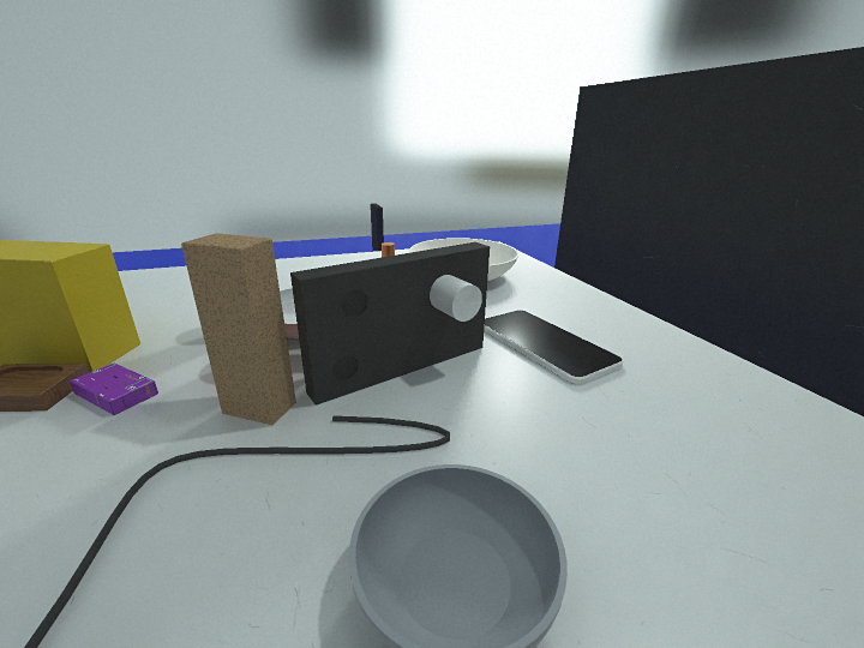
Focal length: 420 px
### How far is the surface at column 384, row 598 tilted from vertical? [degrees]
54

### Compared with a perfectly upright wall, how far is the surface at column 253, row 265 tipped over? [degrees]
0

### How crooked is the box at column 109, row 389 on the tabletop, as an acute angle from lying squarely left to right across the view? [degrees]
28

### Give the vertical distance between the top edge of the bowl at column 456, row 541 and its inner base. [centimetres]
2.9

